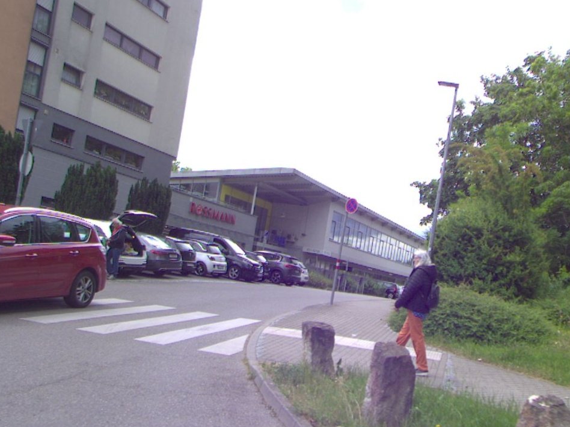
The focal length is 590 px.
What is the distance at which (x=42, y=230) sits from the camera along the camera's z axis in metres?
10.1

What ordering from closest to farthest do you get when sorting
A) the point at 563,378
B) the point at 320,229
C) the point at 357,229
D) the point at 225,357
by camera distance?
the point at 225,357, the point at 563,378, the point at 320,229, the point at 357,229

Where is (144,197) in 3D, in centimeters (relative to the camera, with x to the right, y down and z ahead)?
(-648, -63, 2853)

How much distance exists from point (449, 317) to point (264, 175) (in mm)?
33950

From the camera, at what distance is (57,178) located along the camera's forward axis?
28994mm

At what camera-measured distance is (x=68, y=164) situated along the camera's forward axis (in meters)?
29.5

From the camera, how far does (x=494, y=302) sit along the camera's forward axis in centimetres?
1244

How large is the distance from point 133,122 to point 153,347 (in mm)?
26422

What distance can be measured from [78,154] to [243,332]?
72.5 ft

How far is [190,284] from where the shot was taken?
786 inches

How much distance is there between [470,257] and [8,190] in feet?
48.1

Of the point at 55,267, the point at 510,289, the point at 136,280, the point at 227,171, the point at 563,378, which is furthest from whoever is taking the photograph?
the point at 227,171

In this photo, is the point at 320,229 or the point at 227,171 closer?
the point at 227,171

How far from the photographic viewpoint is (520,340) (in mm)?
11546

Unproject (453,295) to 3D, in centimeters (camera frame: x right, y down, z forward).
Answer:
(378, 176, 1292)

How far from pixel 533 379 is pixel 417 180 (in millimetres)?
30494

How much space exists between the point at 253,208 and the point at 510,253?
104 ft

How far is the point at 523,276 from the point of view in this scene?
48.3ft

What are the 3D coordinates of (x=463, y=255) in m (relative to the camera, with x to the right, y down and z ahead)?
(4.79, 1.08, 15.52)

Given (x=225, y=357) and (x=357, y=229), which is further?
(x=357, y=229)

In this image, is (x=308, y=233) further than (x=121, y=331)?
Yes

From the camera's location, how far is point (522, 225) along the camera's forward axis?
15.6 meters

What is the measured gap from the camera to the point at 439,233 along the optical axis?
1656cm
